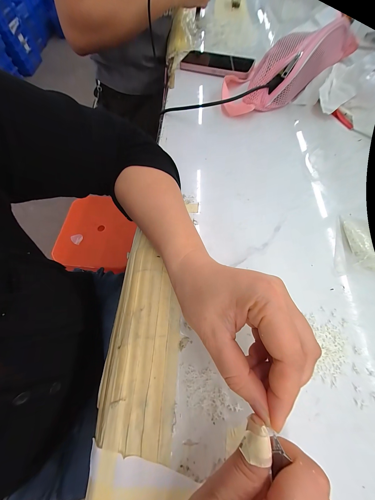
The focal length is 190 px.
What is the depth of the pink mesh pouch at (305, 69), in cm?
34.1
